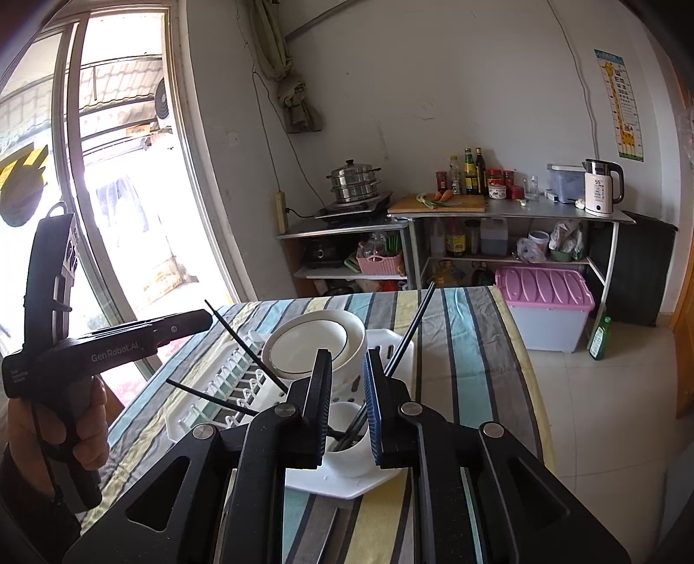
Find the distance between pixel x=302, y=136 and the camera. 156 cm
depth of pixel x=383, y=189 155 cm
What's the depth to pixel x=327, y=168? 163 cm
depth from camera for pixel x=129, y=355 11 cm
In this picture, how far from the camera is pixel x=299, y=276? 157 cm
Camera-wise, pixel x=206, y=213 or pixel x=488, y=399, which is closer? pixel x=488, y=399
need distance pixel x=302, y=136 to pixel x=327, y=168 29 cm
Between pixel x=383, y=189 and pixel x=299, y=276, how far is it? 74 cm
